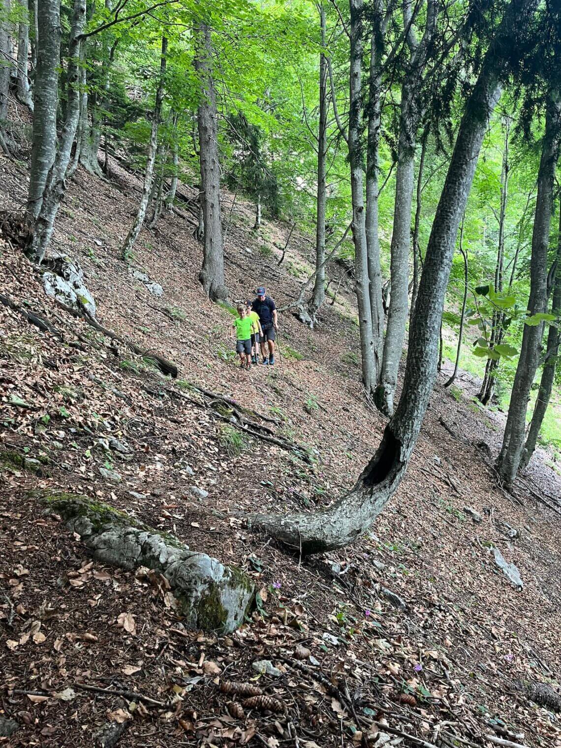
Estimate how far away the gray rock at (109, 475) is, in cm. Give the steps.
Endpoints: (98, 470), (121, 479)
True span ≈ 25.1 cm
Span in the image = √((121 − 98)² + (479 − 470)²) = 25 px
Focal length ≈ 460 px
Distance from the camera = focal length × true span ÷ span in the image = 460 × 25.1 ÷ 25 = 461.8 cm
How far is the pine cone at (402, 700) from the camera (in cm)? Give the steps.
Endpoints: (392, 695), (416, 702)
True span ≈ 18.5 cm
Span in the image = √((416 − 392)² + (702 − 695)²) = 25 px
Distance from the camera = focal length × true span ÷ span in the image = 460 × 18.5 ÷ 25 = 340.4 cm
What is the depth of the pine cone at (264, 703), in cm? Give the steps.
Endpoints: (242, 702), (282, 708)
True span ≈ 24.0 cm
Span in the image = √((282 − 242)² + (708 − 702)²) = 40 px
Distance from the camera = focal length × true span ÷ span in the image = 460 × 24.0 ÷ 40 = 276.0 cm
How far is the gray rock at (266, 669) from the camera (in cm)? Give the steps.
Endpoints: (252, 665), (281, 670)
True span ≈ 19.0 cm
Span in the image = √((281 − 252)² + (670 − 665)²) = 29 px
Distance from the camera = focal length × true span ÷ span in the image = 460 × 19.0 ÷ 29 = 301.4 cm
